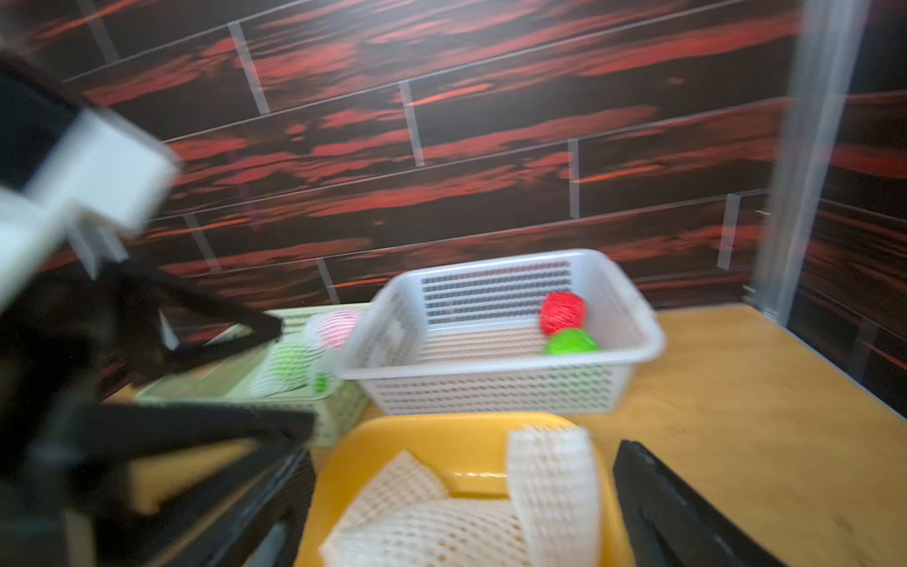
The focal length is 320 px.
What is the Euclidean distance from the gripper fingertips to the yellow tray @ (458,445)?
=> approximately 25.8 centimetres
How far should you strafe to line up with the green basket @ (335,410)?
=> left by 14.7 centimetres
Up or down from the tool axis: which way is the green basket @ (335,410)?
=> down
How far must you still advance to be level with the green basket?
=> approximately 20.6 centimetres
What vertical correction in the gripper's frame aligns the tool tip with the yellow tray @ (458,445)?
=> down by 20.2 centimetres
